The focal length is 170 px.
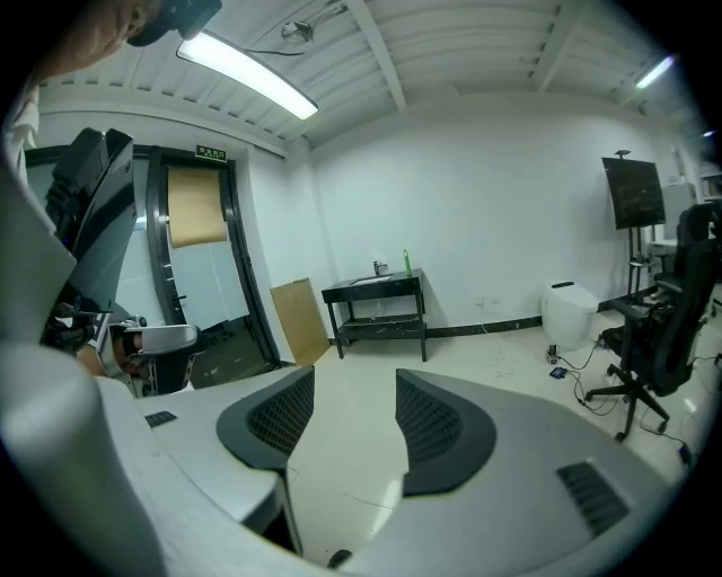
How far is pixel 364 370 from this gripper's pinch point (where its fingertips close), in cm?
169.9

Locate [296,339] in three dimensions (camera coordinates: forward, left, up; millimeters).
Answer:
(1779, 687, -590)

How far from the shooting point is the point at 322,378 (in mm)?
1611

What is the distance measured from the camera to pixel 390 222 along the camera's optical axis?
5.870 ft

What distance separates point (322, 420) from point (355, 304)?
4.399 feet

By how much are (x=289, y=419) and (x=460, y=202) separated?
6.447ft

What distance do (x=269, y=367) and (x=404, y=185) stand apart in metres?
2.608

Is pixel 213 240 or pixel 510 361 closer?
pixel 510 361

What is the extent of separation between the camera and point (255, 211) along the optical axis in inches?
60.40

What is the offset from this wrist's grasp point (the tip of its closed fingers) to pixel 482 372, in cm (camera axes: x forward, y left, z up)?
(103.0, -102.9, -65.7)

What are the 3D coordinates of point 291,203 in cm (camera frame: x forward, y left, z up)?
(200.1, 86.3, 108.0)

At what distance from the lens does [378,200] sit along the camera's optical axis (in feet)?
5.847

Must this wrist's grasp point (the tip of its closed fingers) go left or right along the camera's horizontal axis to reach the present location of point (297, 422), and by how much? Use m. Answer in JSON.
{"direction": "left", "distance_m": 0.026}

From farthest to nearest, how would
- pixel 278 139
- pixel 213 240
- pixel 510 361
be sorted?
pixel 278 139 → pixel 213 240 → pixel 510 361

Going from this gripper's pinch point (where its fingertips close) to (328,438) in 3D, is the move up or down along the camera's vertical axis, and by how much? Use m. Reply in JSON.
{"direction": "down", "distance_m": 0.972}

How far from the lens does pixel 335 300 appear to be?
5.627ft

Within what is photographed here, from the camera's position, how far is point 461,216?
1.483m

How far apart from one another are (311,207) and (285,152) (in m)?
0.917

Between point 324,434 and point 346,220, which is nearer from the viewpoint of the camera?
point 324,434

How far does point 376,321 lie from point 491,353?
121.4cm

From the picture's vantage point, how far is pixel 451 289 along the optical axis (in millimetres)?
1687

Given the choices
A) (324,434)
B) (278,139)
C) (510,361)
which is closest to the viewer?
(324,434)

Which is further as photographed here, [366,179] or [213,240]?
[366,179]

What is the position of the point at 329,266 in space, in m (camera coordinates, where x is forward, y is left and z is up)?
(2.034, 0.343, 0.243)

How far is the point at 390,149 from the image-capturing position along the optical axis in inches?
62.01

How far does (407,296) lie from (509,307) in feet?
3.720

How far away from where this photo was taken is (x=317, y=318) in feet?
7.058
